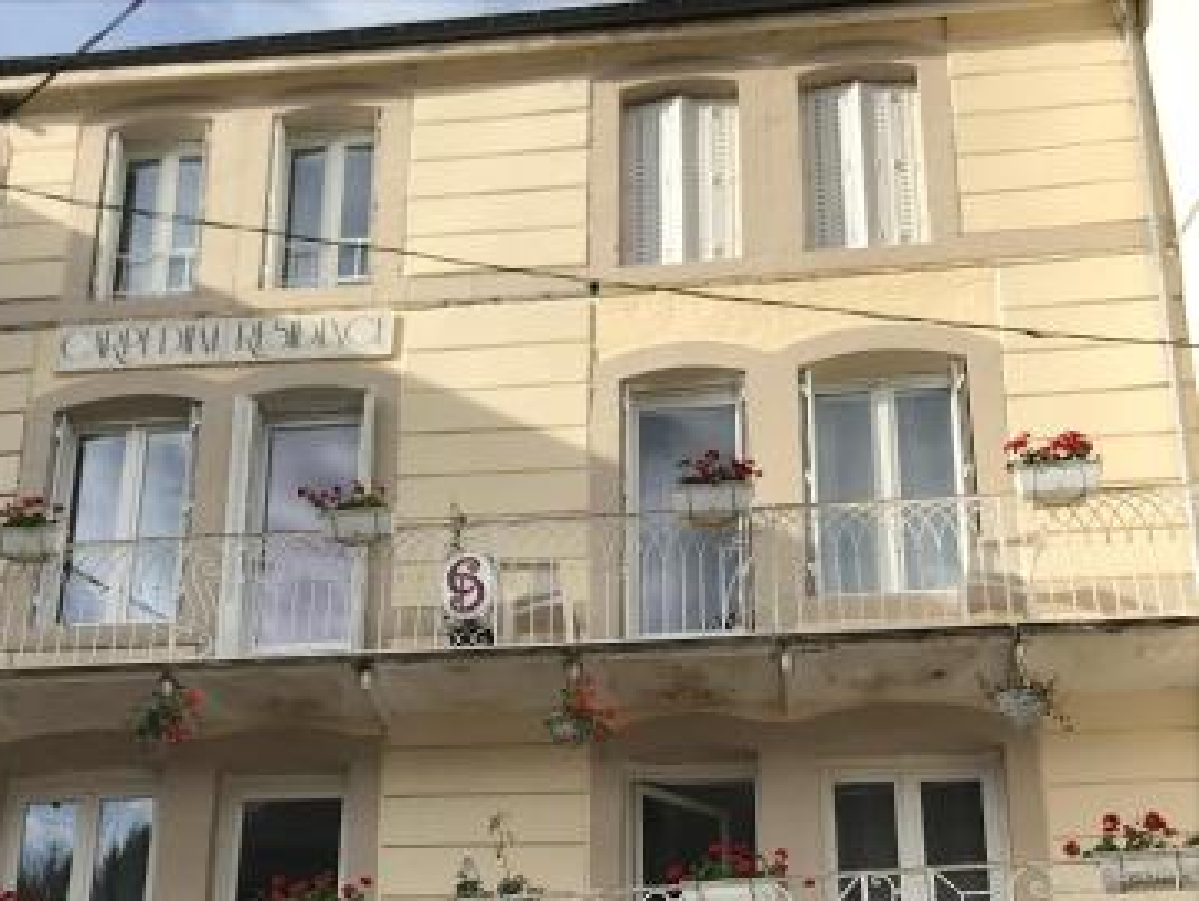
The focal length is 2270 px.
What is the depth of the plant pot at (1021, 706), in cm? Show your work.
Edges: (993, 702), (1050, 702)
Physical span: about 33.7 cm
Span in the image = 1050 - 993 = 57 px
Distance from the camera = focal length * physical span / span in the image = 2270 * 33.7 / 57 = 1342.1 cm
